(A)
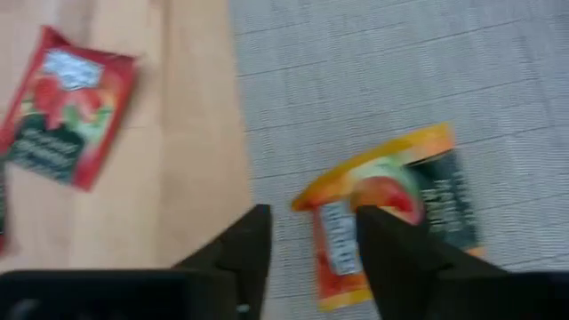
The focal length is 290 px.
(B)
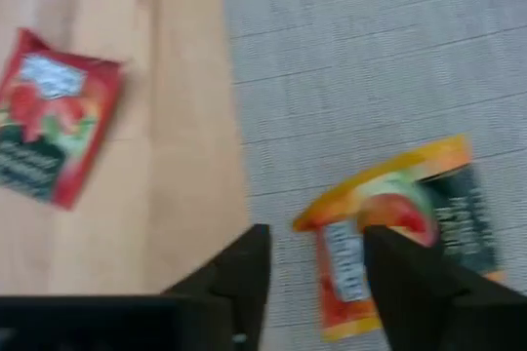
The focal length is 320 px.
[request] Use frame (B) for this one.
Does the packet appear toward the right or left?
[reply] left
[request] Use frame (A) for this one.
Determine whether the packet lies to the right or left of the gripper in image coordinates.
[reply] left
